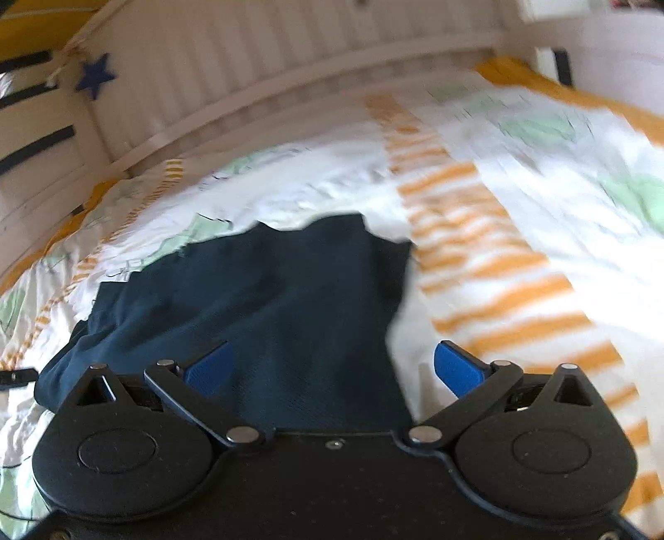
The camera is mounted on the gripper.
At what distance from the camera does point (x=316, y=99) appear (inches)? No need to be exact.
41 inches
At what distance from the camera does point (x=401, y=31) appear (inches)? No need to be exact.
34 inches
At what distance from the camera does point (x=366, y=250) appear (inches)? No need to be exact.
10 inches
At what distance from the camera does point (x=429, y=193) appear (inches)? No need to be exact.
13 inches
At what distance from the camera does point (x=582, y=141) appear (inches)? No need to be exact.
12 inches
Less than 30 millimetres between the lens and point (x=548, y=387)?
No
